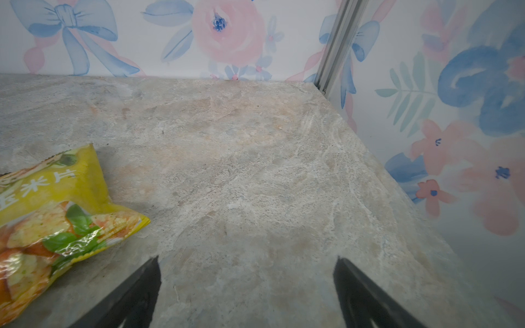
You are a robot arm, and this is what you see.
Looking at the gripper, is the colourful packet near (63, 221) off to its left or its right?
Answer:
Left.
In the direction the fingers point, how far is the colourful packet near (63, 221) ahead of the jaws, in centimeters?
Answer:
3.3 cm.
